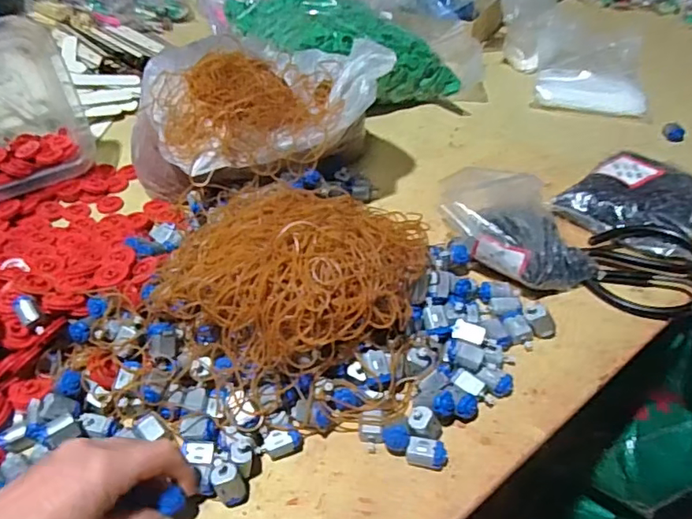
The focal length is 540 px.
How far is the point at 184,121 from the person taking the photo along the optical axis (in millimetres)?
559

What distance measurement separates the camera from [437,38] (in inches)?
35.64

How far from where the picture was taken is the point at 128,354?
0.422 metres

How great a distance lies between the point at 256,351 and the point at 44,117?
1.778ft

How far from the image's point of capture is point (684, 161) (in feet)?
2.471

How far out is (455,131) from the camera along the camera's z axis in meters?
0.744

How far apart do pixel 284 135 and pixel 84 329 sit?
0.270m

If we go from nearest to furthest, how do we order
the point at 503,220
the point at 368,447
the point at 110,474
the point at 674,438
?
1. the point at 110,474
2. the point at 368,447
3. the point at 503,220
4. the point at 674,438

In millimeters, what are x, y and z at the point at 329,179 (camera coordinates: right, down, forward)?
(-21, -91, 626)

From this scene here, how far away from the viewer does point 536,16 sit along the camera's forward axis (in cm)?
91.4

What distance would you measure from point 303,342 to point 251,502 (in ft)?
0.392

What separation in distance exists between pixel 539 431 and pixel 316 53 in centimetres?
46.0

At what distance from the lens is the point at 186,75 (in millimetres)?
580

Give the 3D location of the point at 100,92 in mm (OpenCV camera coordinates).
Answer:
(-372, -251, 796)

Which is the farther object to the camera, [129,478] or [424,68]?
[424,68]

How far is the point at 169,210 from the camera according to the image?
624mm

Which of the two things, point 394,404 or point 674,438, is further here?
point 674,438

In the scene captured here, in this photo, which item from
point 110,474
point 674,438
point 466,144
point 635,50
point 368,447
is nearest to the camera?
point 110,474

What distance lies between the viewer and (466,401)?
1.365 feet

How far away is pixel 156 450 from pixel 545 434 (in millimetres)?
284

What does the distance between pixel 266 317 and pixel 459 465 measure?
0.176 meters

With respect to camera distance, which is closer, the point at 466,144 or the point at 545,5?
the point at 466,144

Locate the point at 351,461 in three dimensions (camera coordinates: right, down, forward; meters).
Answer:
(0.003, 0.152, 0.400)
